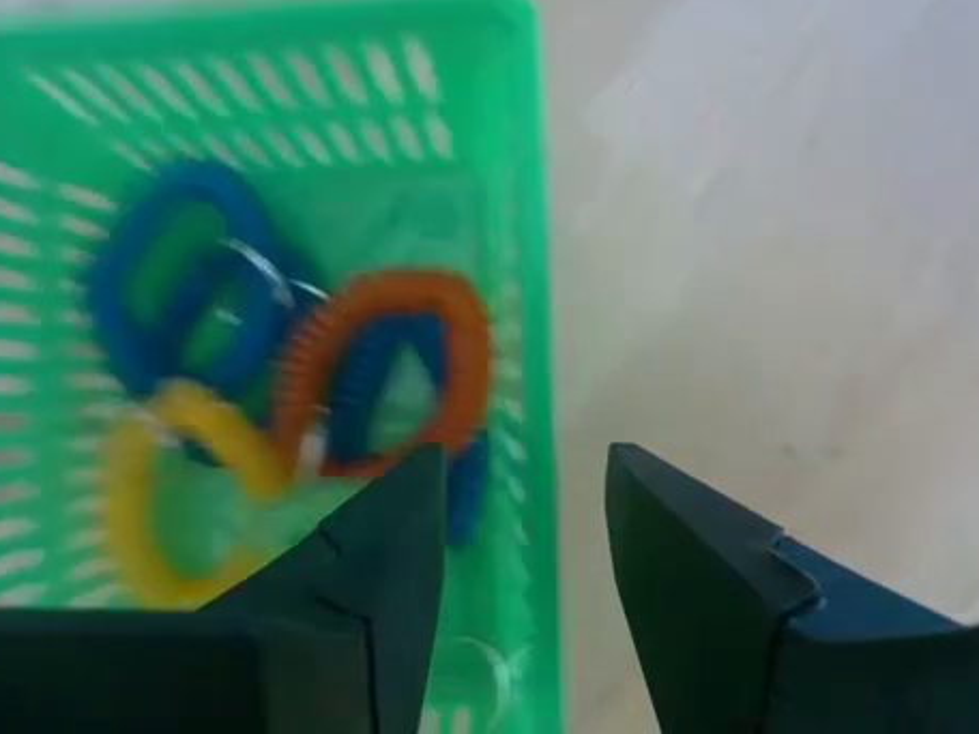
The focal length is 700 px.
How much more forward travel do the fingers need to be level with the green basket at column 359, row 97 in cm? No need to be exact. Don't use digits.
four centimetres

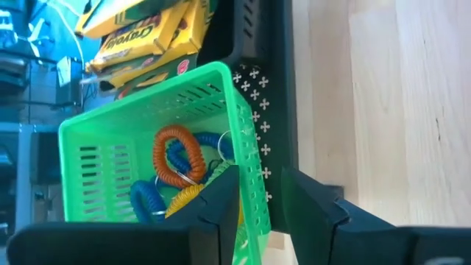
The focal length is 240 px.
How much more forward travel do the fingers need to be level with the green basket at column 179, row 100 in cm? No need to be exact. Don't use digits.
five centimetres

